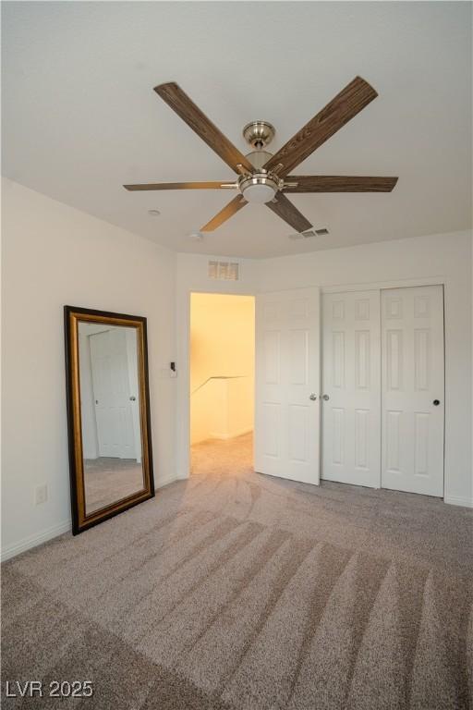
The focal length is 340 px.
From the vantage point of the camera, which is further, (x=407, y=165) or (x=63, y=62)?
(x=407, y=165)

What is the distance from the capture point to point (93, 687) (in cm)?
142

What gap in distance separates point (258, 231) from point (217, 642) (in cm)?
301

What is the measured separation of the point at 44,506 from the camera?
2539 mm

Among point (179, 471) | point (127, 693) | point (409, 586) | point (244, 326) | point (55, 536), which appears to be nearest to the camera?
point (127, 693)

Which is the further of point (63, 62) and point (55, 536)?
point (55, 536)

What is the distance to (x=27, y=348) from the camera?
244 centimetres

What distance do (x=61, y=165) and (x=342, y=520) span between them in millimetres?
3370

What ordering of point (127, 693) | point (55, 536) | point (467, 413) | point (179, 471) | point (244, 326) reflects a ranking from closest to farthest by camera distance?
point (127, 693), point (55, 536), point (467, 413), point (179, 471), point (244, 326)

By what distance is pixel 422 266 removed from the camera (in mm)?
3381

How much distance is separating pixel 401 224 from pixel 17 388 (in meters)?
3.41

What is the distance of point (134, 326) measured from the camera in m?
3.30

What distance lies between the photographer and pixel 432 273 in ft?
10.9

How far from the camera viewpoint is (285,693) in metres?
1.40

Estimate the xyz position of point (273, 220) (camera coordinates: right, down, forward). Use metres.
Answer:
(0.32, -1.17, 2.95)

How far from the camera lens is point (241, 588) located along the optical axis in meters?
2.01

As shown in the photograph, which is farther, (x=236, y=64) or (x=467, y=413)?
(x=467, y=413)

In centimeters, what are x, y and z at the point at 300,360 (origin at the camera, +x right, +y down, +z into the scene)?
(72, 6, 382)

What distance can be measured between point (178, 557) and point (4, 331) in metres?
1.94

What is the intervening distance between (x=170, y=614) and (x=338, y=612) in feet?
2.95

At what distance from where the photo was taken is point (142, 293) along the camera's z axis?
3.45 metres

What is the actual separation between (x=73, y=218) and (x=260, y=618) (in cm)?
304

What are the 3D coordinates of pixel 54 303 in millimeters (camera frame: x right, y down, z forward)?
(-1407, -398, 2633)
